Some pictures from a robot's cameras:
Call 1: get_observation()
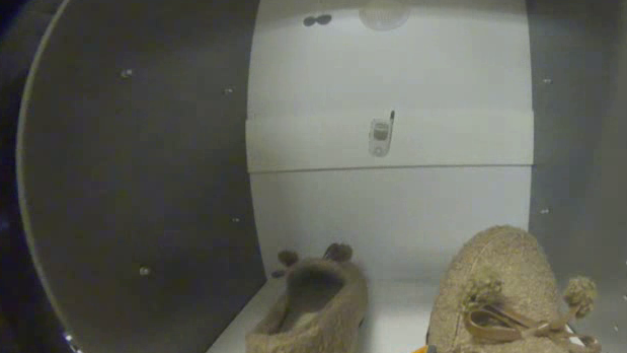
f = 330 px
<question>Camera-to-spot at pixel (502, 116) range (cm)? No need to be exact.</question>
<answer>It's 33 centimetres away.</answer>
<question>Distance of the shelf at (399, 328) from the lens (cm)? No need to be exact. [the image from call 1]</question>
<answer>Its depth is about 26 centimetres.</answer>
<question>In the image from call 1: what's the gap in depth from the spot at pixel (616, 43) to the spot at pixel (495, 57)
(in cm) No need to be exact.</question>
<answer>About 19 centimetres.</answer>
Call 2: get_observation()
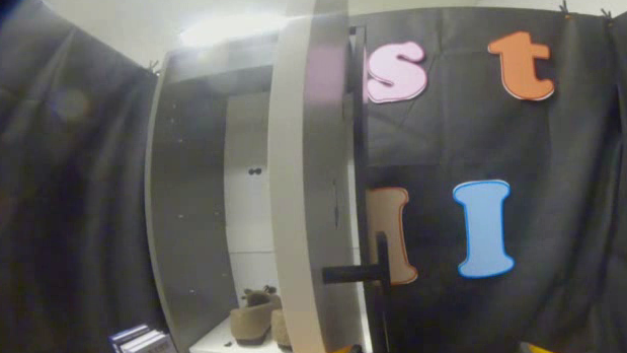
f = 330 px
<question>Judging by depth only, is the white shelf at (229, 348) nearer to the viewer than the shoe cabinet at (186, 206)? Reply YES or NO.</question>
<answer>YES</answer>
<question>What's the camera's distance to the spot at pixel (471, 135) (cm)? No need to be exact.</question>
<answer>The camera is 87 centimetres from the spot at pixel (471, 135).</answer>
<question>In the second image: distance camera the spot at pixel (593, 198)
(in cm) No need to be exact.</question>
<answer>That's 70 centimetres.</answer>
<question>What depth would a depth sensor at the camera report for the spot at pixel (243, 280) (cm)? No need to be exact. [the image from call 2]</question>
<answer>Its depth is about 80 centimetres.</answer>
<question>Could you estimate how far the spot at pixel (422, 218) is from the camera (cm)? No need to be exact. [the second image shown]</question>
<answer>Close to 90 centimetres.</answer>
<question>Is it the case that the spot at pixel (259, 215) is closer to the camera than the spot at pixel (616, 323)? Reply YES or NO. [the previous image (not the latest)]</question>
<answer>NO</answer>
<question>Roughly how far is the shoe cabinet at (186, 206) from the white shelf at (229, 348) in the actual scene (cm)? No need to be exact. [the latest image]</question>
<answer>~31 centimetres</answer>
